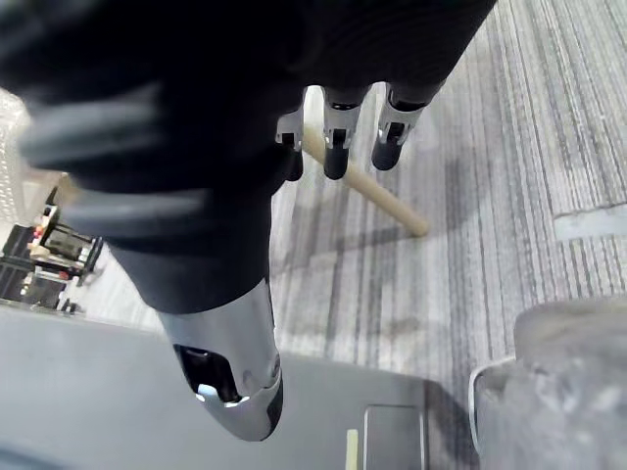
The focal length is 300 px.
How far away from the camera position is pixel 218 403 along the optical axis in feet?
0.220

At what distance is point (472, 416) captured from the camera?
30.8 cm

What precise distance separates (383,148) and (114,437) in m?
0.205

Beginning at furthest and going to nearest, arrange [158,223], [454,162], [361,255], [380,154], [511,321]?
[361,255]
[454,162]
[511,321]
[380,154]
[158,223]

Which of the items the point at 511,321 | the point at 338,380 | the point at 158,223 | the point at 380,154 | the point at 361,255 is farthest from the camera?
the point at 361,255

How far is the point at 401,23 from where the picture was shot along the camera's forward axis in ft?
0.200

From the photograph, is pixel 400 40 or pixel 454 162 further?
pixel 454 162

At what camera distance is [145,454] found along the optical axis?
0.152 meters

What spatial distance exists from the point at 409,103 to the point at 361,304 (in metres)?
0.384

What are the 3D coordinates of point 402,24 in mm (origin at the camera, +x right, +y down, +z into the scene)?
(20, -46, 62)

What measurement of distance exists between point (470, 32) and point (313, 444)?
0.251 meters

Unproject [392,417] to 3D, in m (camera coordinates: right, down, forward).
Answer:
(0.084, 0.165, 0.285)

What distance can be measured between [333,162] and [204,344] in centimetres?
14.3

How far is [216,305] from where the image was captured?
58 millimetres

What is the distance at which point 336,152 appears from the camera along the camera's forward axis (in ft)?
0.559

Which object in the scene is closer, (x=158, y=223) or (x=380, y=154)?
(x=158, y=223)

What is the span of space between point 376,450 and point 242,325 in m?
0.270

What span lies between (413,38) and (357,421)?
0.894ft

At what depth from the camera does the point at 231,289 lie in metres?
0.058

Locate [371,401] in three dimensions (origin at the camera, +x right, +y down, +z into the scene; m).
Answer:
(0.062, 0.143, 0.272)

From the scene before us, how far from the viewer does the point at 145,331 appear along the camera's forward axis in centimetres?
16.9

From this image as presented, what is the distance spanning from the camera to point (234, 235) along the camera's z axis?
0.173 feet

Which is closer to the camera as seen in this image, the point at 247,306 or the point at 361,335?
the point at 247,306
